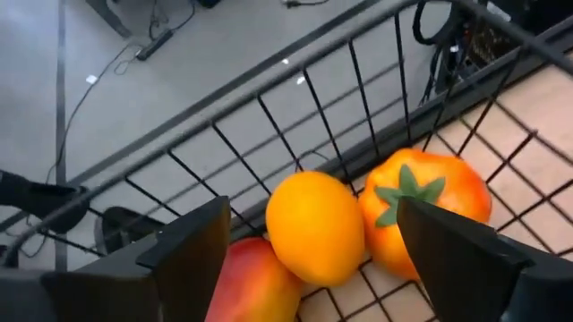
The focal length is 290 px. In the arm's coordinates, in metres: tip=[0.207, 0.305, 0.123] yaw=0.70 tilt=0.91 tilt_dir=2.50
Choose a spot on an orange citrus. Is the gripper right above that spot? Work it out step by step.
Orange citrus: pixel (315, 227)
Going straight down, the gripper lands at: (335, 249)
Error right in the image ≈ -0.009 m
Error up in the image ≈ 0.011 m
Image right, in the arm's axes = (cos(yaw), sin(yaw)) = (cos(0.70), sin(0.70)) = (0.765, 0.644)
Image up, in the arm's axes = (-sin(yaw), cos(yaw)) = (-0.644, 0.765)
Move = error right * image right + error up * image up = -0.009 * (0.765, 0.644) + 0.011 * (-0.644, 0.765) = (-0.014, 0.003) m
Goal = tip + move = (0.207, 0.305) + (-0.014, 0.003) = (0.193, 0.308) m
Distance to move = sqrt((-0.014)^2 + 0.003^2) = 0.014 m
Lined up (within 0.02 m)? 0.014 < 0.02, so yes
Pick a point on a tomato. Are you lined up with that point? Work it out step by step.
Tomato: pixel (461, 190)
Going straight down, the gripper lands at: (335, 249)
Error right in the image ≈ 0.071 m
Error up in the image ≈ 0.030 m
Image right, in the arm's axes = (cos(yaw), sin(yaw)) = (cos(0.70), sin(0.70)) = (0.765, 0.644)
Image up, in the arm's axes = (-sin(yaw), cos(yaw)) = (-0.644, 0.765)
Move = error right * image right + error up * image up = 0.071 * (0.765, 0.644) + 0.030 * (-0.644, 0.765) = (0.035, 0.069) m
Goal = tip + move = (0.207, 0.305) + (0.035, 0.069) = (0.242, 0.374) m
Distance to move = sqrt(0.035^2 + 0.069^2) = 0.077 m
Lined up (within 0.02 m)? 0.077 >= 0.02, so no
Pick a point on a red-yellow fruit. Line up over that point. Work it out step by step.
Red-yellow fruit: pixel (255, 282)
Going straight down, the gripper lands at: (335, 249)
Error right in the image ≈ -0.050 m
Error up in the image ≈ -0.013 m
Image right, in the arm's axes = (cos(yaw), sin(yaw)) = (cos(0.70), sin(0.70)) = (0.765, 0.644)
Image up, in the arm's axes = (-sin(yaw), cos(yaw)) = (-0.644, 0.765)
Move = error right * image right + error up * image up = -0.050 * (0.765, 0.644) + (-0.013) * (-0.644, 0.765) = (-0.030, -0.042) m
Goal = tip + move = (0.207, 0.305) + (-0.030, -0.042) = (0.177, 0.263) m
Distance to move = sqrt((-0.030)^2 + (-0.042)^2) = 0.052 m
Lined up before the move (within 0.02 m)? 0.052 >= 0.02, so no
